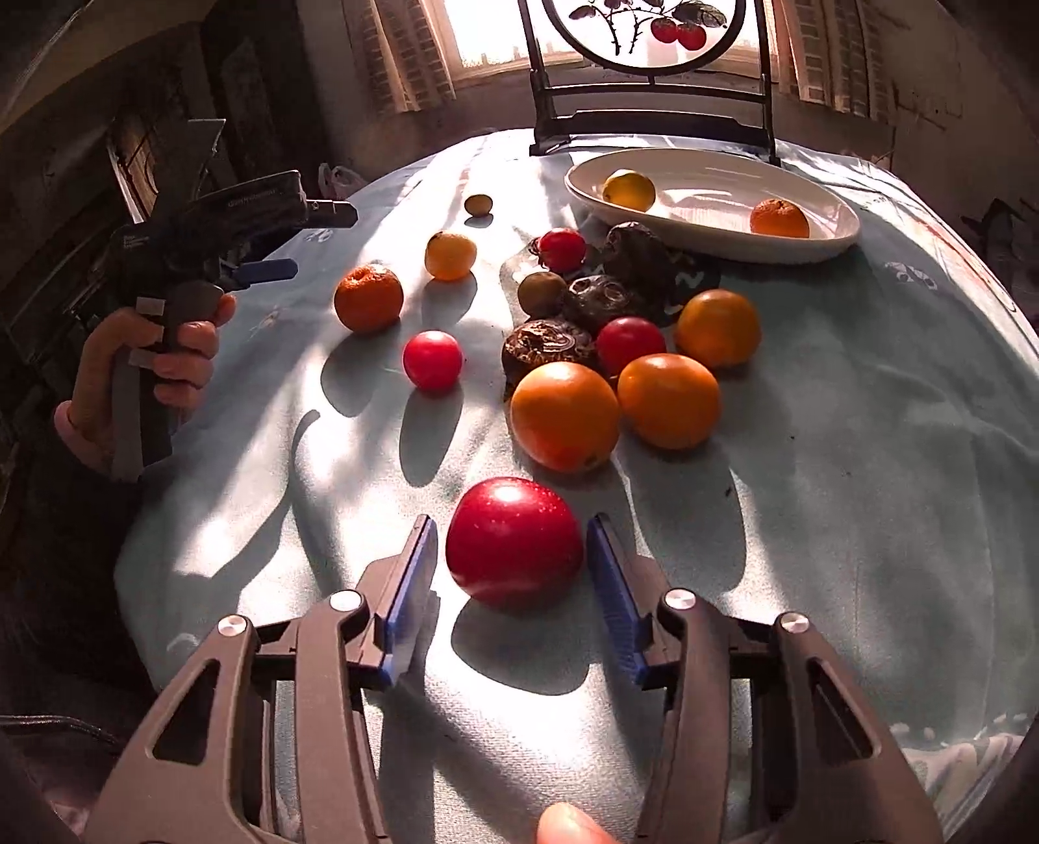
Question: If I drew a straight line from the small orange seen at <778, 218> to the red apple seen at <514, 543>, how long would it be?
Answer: Approximately 26.0 centimeters.

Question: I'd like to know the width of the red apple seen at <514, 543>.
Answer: 3.8 centimeters or so.

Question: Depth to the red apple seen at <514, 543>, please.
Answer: The camera is 10.0 centimeters from the red apple seen at <514, 543>.

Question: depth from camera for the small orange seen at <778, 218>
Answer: That's 19.6 centimeters.

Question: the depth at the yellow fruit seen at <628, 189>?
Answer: Approximately 25.1 centimeters.

